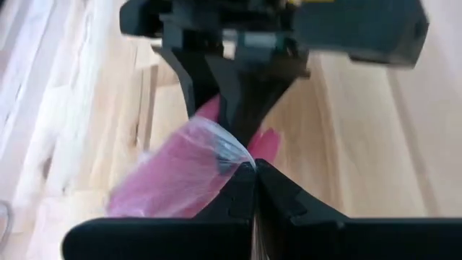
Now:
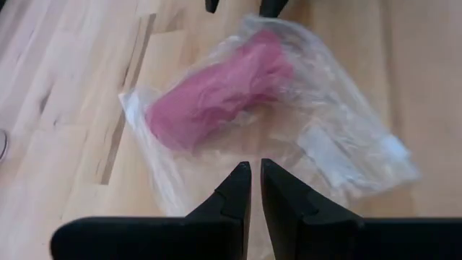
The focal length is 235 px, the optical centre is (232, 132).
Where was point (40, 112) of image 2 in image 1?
[44, 178]
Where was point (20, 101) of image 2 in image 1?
[18, 167]
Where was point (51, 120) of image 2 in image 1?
[59, 187]
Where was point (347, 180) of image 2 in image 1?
hidden
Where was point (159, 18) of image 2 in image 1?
[163, 70]
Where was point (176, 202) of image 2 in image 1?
out of view
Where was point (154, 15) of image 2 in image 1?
[157, 66]
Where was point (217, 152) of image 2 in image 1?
hidden
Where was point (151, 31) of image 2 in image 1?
[157, 83]
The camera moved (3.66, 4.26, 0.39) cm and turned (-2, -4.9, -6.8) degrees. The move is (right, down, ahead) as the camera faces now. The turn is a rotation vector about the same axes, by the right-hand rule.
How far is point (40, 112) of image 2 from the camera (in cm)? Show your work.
Same point in image 1: (44, 178)
Lens distortion: small
With the camera's turn undone = (44, 178) rotated by (2, 4.9, 6.8) degrees = (72, 147)
Shift in y = 147 − 112 = 35 px
Pixels from centre = 147 − 132 = 15 px
Depth = (focal length × move down − pixels from centre × move ahead) ÷ shift = (235 × 4.26 − 15 × 0.39) ÷ 35 = (1001.1 − 5.85) ÷ 35 = 995.25 ÷ 35 = 28.4 cm
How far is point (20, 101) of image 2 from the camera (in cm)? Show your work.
Same point in image 1: (18, 167)
Lens distortion: small
With the camera's turn undone = (18, 167) rotated by (2, 4.9, 6.8) degrees = (51, 134)
Shift in y = 134 − 101 = 33 px
Pixels from centre = 134 − 132 = 2 px
Depth = (focal length × move down − pixels from centre × move ahead) ÷ shift = (235 × 4.26 − 2 × 0.39) ÷ 33 = (1001.1 − 0.78) ÷ 33 = 1000.32 ÷ 33 = 30.3 cm
